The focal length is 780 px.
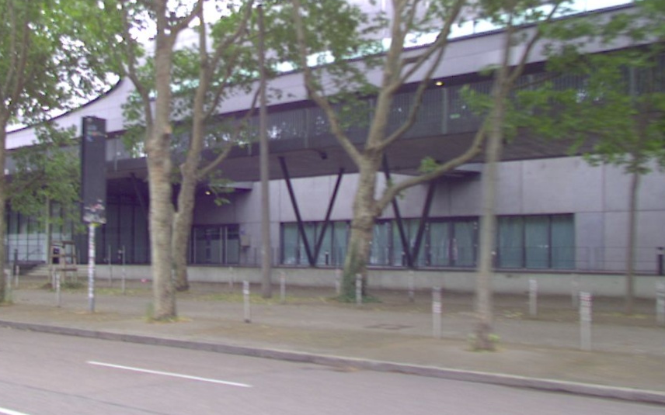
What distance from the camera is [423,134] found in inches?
1115

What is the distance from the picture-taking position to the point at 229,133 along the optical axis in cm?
2913

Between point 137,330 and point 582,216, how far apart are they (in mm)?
26922

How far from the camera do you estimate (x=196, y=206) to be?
169 ft

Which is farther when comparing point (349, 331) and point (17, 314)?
point (17, 314)

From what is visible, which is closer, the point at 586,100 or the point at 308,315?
the point at 308,315

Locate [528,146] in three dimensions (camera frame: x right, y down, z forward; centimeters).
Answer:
(737, -226, 3110)

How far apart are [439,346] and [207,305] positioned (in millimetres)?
10284

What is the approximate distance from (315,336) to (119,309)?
317 inches

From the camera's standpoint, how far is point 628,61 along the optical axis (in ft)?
54.0

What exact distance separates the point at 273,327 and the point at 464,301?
29.2 ft

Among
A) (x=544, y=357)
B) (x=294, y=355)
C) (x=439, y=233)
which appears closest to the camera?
(x=544, y=357)

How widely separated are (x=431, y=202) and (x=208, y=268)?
33.1 ft

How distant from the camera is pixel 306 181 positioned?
46492mm

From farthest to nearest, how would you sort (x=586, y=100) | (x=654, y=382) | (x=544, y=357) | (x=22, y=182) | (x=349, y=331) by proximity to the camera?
(x=22, y=182) > (x=586, y=100) > (x=349, y=331) > (x=544, y=357) > (x=654, y=382)

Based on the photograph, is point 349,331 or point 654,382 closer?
point 654,382

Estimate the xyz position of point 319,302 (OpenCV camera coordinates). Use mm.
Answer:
(-406, 2636, 22253)

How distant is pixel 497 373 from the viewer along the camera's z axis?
1062 cm

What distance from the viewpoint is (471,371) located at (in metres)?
10.7

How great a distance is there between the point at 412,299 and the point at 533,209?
1731 centimetres

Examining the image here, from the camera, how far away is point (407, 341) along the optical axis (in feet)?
44.7

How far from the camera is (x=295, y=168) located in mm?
37940

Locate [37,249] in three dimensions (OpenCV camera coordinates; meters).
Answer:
(-17.79, 2.44, 44.84)
